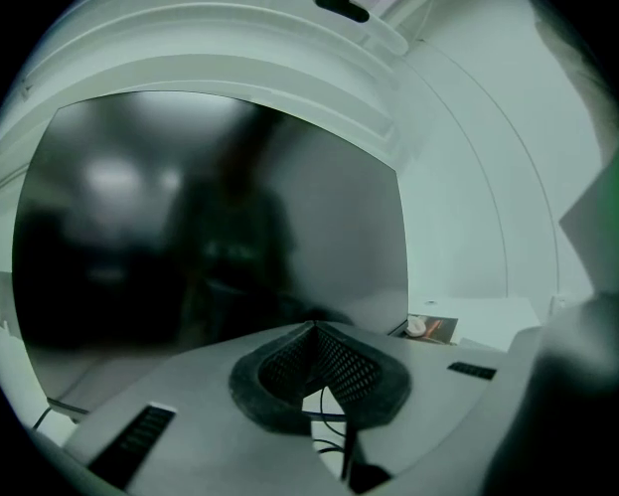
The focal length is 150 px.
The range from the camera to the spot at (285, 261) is 15.0 cm.
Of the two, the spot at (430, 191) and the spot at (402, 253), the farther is the spot at (430, 191).
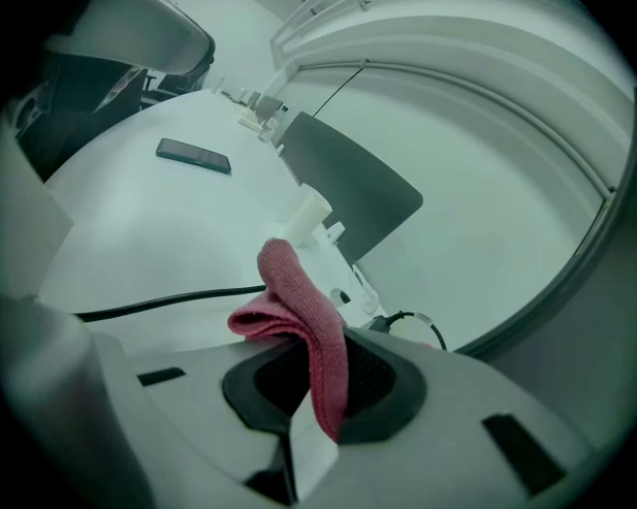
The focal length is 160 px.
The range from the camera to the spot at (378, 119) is 68.2 cm.
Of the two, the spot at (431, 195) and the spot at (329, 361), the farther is the spot at (431, 195).
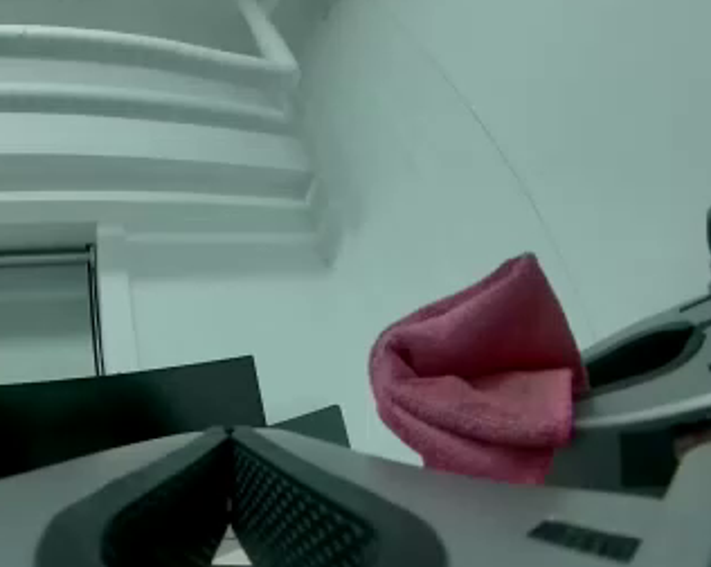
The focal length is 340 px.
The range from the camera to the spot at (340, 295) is 151.4 cm.
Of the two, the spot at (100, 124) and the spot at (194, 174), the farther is the spot at (194, 174).
